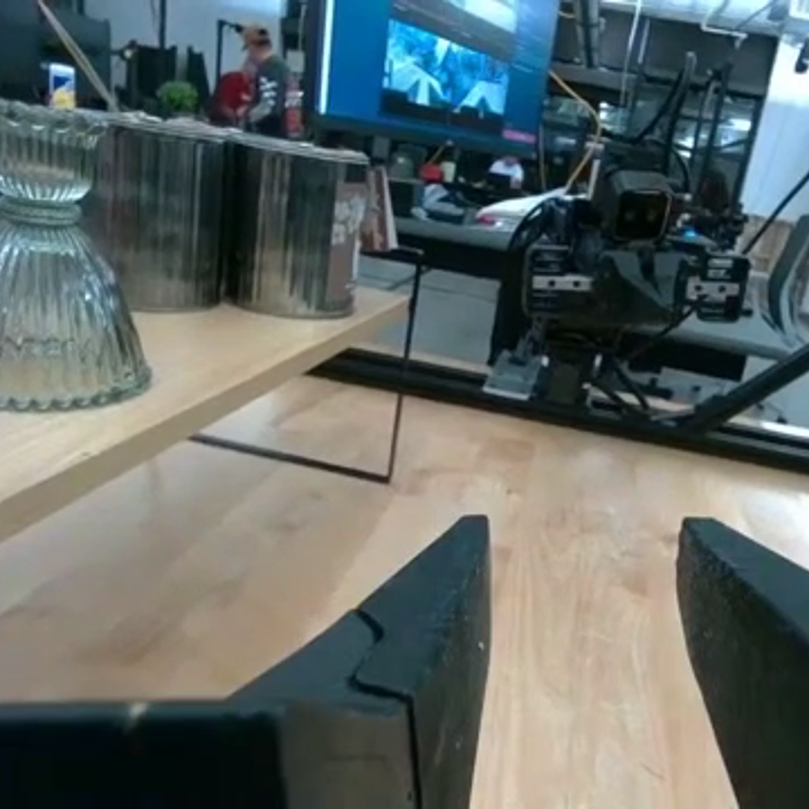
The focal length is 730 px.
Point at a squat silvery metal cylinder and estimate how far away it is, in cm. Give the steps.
Pixel: (297, 183)
Opposite edges: (281, 315), (302, 143)
Span in pixels = sqrt((302 - 281)^2 + (315 - 143)^2) = 173 px
True span ≈ 9.2 cm
Depth = focal length * true span / span in pixels = 730 * 9.2 / 173 = 38.8 cm
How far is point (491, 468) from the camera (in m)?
0.623
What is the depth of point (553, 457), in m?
0.670
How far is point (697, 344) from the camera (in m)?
1.091
